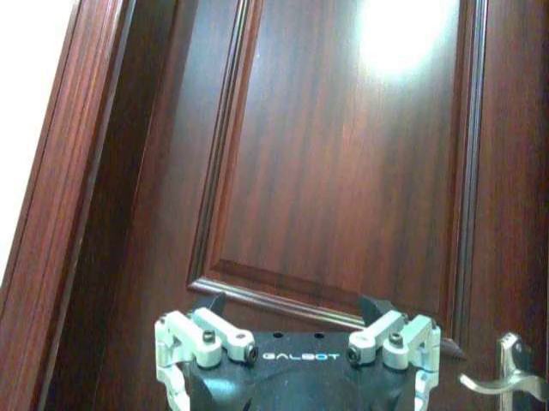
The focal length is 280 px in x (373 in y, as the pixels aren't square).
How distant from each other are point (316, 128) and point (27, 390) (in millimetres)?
439

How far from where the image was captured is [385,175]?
43.3 cm

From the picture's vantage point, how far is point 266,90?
1.508 feet

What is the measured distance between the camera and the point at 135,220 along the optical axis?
0.406m

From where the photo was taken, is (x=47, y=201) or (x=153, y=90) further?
(x=153, y=90)

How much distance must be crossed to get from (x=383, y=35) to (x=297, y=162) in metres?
0.221

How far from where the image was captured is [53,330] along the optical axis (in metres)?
0.314

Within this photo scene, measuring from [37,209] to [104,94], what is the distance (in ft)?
0.434

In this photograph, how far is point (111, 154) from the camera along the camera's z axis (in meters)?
0.357

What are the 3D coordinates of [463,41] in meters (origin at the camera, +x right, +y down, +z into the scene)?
(0.311, -0.207, 0.456)

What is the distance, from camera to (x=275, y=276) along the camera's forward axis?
1.377 ft

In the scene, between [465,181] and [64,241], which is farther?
[465,181]

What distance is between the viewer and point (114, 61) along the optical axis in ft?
1.180

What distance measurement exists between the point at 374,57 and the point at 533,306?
1.196ft

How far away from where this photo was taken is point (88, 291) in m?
0.346

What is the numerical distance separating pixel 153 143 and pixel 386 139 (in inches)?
14.27

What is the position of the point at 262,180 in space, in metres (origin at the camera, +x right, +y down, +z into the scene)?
(-0.021, -0.033, 0.441)

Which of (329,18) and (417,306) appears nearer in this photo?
(417,306)

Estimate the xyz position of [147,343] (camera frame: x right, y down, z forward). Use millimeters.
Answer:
(-185, 146, 398)

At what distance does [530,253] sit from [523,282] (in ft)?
0.114

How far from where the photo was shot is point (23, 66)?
0.382m
